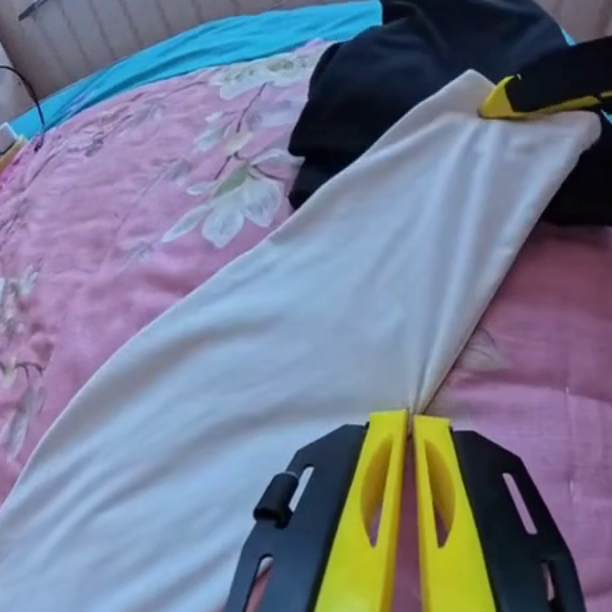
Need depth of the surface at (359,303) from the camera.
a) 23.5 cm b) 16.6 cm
a) 23.5 cm
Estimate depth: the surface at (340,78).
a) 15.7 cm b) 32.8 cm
b) 32.8 cm
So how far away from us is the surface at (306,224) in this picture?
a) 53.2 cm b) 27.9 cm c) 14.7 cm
b) 27.9 cm
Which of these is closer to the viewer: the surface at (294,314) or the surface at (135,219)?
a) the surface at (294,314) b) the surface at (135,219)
a) the surface at (294,314)
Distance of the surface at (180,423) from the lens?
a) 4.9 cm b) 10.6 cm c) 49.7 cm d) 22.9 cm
d) 22.9 cm
